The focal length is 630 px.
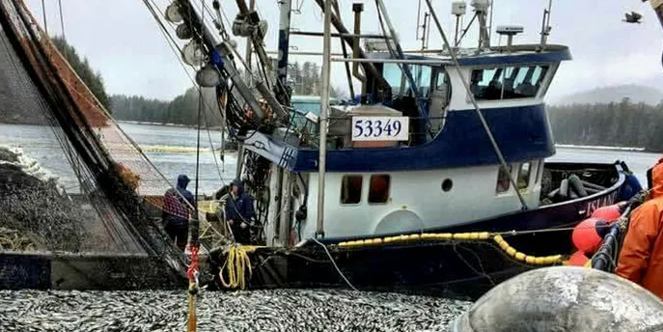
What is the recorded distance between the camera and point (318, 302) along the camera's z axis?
689cm

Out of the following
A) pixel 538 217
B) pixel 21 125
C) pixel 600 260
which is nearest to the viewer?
pixel 600 260

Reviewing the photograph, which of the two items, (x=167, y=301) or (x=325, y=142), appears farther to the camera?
(x=325, y=142)

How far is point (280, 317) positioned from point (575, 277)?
4.40m

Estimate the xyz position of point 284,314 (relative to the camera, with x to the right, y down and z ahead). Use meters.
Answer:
(-0.48, 1.50, 6.33)

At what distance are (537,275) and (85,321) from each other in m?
4.43

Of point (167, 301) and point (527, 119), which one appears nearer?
point (167, 301)

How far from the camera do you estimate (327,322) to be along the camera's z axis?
6.27 meters

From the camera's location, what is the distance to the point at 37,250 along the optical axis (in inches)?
235

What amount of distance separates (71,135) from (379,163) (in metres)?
4.10

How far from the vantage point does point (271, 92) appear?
8963mm

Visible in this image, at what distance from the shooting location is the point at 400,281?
26.1ft

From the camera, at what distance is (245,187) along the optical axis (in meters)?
10.4

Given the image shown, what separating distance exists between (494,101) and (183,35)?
4.45 meters

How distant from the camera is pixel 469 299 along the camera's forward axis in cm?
806

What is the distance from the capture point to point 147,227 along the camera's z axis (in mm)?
6095

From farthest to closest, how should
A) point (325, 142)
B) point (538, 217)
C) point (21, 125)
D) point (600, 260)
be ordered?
point (538, 217)
point (325, 142)
point (21, 125)
point (600, 260)

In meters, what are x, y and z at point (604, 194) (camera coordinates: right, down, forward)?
(4.25, 0.44, 10.09)

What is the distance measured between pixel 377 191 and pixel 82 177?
13.9 ft

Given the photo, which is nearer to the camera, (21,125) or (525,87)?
(21,125)

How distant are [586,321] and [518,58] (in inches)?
298

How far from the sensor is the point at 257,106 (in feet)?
28.8

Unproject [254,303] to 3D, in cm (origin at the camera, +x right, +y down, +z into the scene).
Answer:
(-82, 145, 658)
